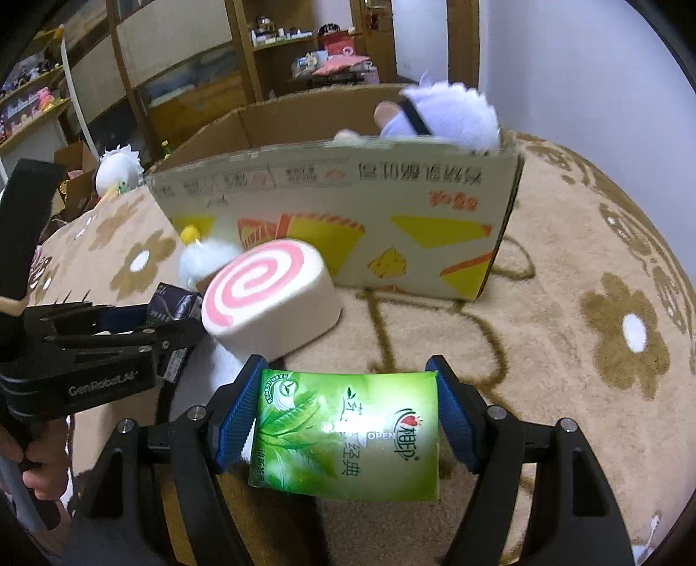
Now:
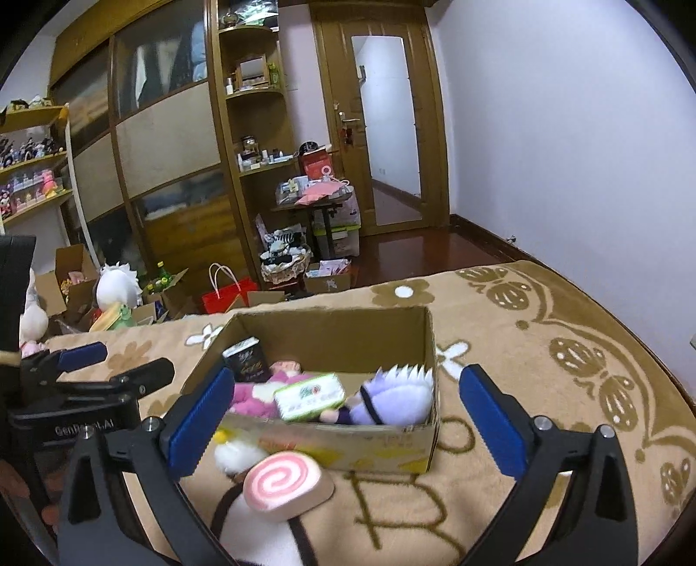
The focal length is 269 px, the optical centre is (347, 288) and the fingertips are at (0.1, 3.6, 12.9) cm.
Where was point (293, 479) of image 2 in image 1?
[279, 274]
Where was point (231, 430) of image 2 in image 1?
[204, 218]
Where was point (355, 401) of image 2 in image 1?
[389, 114]
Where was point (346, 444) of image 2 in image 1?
[372, 195]
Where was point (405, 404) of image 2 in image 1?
[466, 118]
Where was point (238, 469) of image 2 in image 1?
[203, 273]
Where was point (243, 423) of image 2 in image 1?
[216, 186]
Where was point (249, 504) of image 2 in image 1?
[207, 323]
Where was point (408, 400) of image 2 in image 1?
[470, 114]
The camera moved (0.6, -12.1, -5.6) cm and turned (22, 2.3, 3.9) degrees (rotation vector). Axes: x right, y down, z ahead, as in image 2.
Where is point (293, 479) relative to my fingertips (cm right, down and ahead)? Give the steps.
Match in image 1: (279, 274)
Lens distortion: too large to triangulate
Estimated depth ≈ 19.2 cm
Right of the camera ≈ -4.8 cm
Down from the camera ≈ 17.0 cm
From the fingertips = (right, down, depth) − fingertips = (-4.8, 17.0, 19.2) − (0.1, 3.6, 12.9) = (-4.9, 13.4, 6.3) cm
Between the fingers? no
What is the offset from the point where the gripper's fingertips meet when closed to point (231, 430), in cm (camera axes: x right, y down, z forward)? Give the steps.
Match in image 1: (204, 218)
Lens distortion: too large to triangulate
Estimated depth ≈ 22.4 cm
Right of the camera ≈ -11.6 cm
Down from the camera ≈ 14.2 cm
From the fingertips = (right, down, depth) − fingertips = (-11.6, 14.2, 22.4) − (0.1, 3.6, 12.9) = (-11.7, 10.6, 9.5) cm
Between the fingers? no
